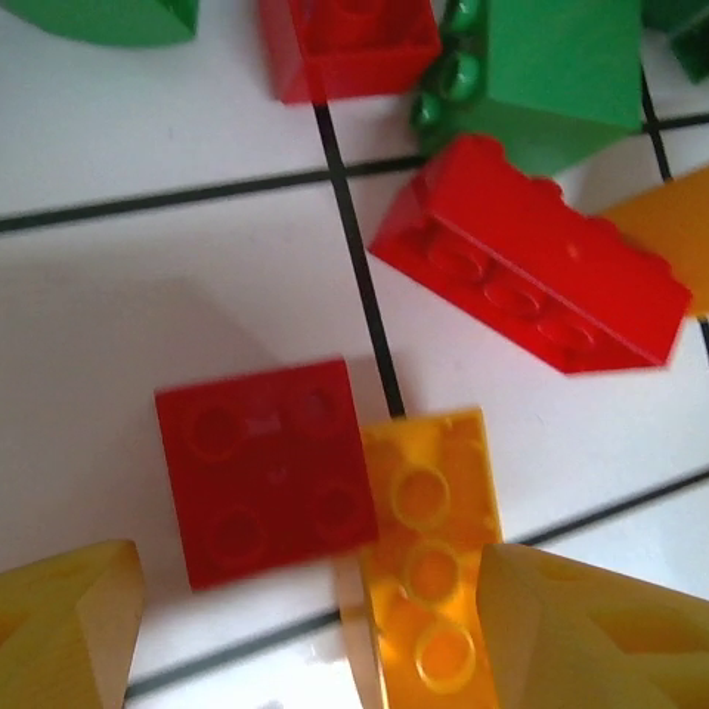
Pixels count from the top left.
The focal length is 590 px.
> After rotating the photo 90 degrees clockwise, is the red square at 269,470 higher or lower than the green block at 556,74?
higher
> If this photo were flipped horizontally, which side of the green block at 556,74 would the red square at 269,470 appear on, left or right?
right
